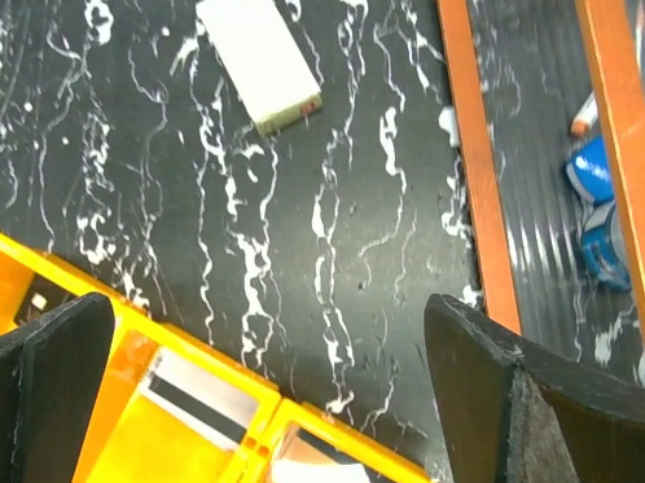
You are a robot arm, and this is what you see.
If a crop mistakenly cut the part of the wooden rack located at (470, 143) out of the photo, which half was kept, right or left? left
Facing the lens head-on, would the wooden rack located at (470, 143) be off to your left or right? left
